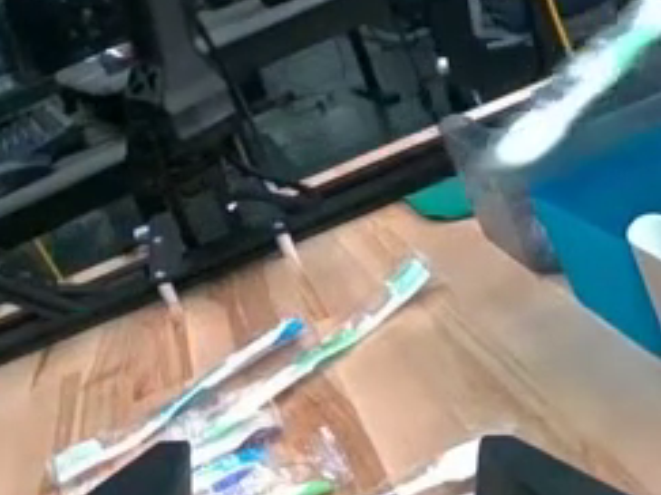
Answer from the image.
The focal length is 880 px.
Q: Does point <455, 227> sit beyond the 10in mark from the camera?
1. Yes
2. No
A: 1. Yes
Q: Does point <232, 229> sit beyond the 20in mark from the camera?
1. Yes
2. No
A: 1. Yes
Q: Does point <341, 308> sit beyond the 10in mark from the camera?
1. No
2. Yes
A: 2. Yes
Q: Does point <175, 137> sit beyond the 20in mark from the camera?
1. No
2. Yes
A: 2. Yes
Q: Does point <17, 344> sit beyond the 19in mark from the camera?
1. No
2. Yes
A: 2. Yes
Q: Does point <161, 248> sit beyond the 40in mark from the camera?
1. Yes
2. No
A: 2. No
